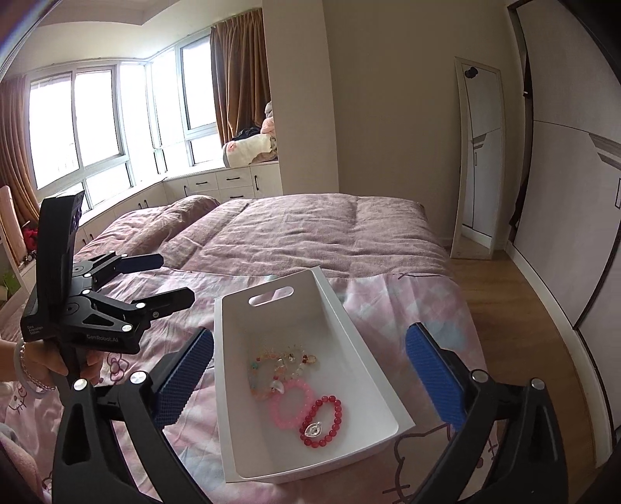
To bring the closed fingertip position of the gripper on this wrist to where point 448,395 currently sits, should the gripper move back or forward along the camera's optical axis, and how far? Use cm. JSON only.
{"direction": "back", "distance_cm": 6.4}

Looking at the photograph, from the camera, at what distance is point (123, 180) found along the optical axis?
6.860ft

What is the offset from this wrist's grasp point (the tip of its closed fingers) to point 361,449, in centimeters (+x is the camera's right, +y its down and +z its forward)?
(4.4, 13.1, 2.7)

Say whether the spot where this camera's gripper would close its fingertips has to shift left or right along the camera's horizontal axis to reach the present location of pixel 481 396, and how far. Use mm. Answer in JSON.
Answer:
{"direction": "right", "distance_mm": 54}

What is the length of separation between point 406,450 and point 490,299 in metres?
1.319

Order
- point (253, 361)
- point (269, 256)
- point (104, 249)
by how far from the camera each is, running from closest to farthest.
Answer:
point (253, 361), point (269, 256), point (104, 249)

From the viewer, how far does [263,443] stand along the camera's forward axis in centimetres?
24.5

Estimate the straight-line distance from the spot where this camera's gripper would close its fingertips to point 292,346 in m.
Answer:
0.282

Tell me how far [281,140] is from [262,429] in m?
1.483

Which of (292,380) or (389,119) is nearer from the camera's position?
(292,380)

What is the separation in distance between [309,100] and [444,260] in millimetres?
1213

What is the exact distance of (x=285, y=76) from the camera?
1.130m

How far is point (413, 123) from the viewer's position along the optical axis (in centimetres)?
122.4

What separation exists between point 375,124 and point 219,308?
1414 mm

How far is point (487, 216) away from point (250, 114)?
2281mm

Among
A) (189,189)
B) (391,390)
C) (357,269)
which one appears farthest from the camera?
(189,189)

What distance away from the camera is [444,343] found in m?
0.308

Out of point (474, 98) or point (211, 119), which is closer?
point (474, 98)

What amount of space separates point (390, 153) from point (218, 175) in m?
1.460

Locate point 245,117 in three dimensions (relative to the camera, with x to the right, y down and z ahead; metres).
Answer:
(-0.638, -1.388, 2.001)

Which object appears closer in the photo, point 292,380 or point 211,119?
point 292,380

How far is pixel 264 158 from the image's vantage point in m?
1.782

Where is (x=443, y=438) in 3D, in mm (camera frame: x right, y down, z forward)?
(160, 218, 192)

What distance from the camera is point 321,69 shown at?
107.4 centimetres

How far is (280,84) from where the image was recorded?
3.821 ft

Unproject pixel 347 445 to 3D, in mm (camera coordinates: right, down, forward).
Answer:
(48, 238, 232)

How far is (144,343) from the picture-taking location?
1.305 feet
